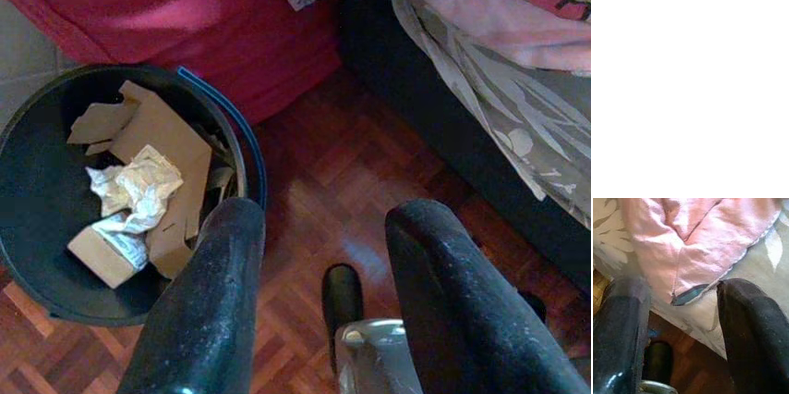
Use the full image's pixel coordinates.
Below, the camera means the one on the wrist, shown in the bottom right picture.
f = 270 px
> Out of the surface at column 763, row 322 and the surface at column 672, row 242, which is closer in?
The surface at column 763, row 322.
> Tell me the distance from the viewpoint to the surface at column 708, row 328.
Roughly 277 mm.
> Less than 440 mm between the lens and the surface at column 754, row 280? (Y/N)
Y.
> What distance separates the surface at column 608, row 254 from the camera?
Roughly 271 mm.
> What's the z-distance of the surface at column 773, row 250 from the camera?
Roughly 251 mm.
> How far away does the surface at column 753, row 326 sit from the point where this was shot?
Roughly 71 mm.
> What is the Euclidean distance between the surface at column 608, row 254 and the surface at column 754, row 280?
Roughly 151 mm.
